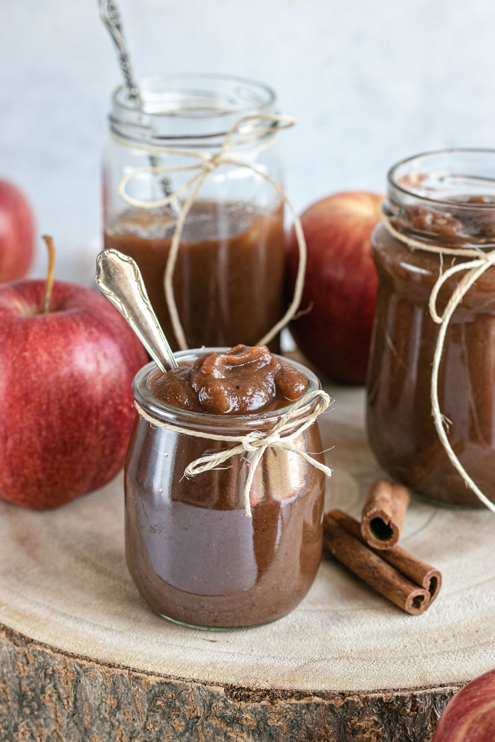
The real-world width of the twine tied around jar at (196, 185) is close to 65 millimetres.
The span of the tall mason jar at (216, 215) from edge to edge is 76 millimetres.
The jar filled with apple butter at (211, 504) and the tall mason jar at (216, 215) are 164 millimetres apart.
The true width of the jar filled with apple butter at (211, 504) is 63 millimetres.
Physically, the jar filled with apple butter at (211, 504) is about 89 millimetres in length.
